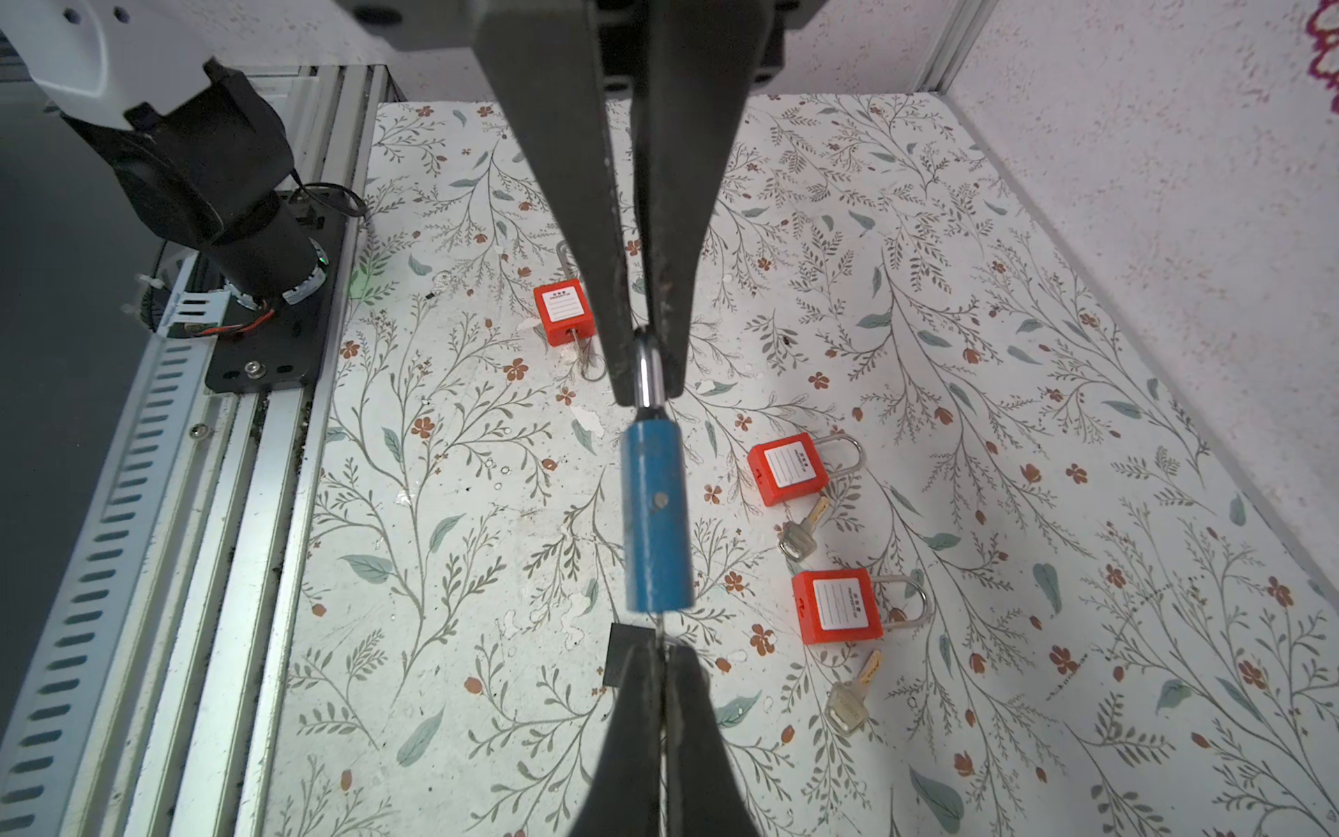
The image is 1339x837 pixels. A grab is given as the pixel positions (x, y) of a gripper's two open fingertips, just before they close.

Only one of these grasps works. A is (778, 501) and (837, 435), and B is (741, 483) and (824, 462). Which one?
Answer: B

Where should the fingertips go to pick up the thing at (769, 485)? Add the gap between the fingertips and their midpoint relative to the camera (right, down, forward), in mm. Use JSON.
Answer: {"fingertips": [[770, 421], [810, 527]], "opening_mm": 80, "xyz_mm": [92, 46, 348]}

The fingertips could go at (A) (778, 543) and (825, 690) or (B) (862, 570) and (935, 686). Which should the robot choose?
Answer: A

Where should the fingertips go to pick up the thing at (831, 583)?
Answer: [[789, 555], [856, 670]]

